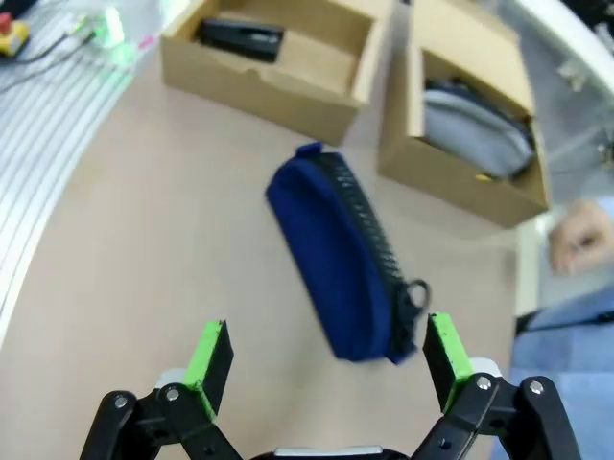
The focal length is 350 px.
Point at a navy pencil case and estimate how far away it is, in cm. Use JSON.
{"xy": [367, 310], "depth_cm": 29.9}
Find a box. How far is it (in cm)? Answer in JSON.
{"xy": [317, 86], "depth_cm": 35.4}
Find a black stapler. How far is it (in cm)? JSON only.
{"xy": [252, 40], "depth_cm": 42.6}
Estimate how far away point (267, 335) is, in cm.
33.7
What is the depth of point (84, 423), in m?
0.259
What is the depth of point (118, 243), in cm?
32.5
